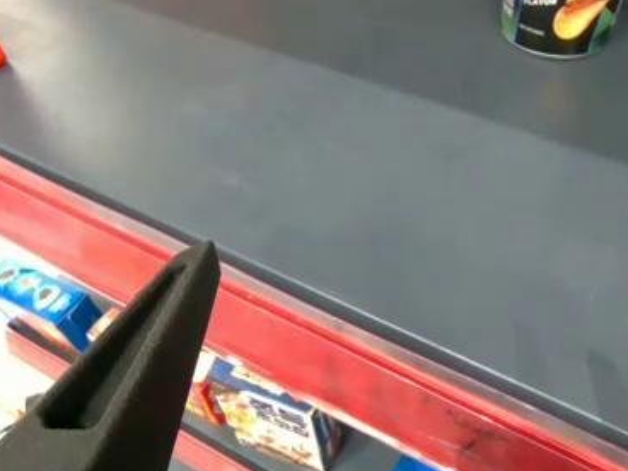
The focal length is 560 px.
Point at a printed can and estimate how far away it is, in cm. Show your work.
Position in the image: (560, 5)
Edges: (502, 15), (615, 15)
Apparent span = 615 - 502 = 113 px
Actual span ≈ 6.7 cm
Distance = focal length · actual span / apparent span = 560 · 6.7 / 113 = 33.2 cm
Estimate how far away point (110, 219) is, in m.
0.250
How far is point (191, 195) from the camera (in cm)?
26.7
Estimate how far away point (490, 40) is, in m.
0.357
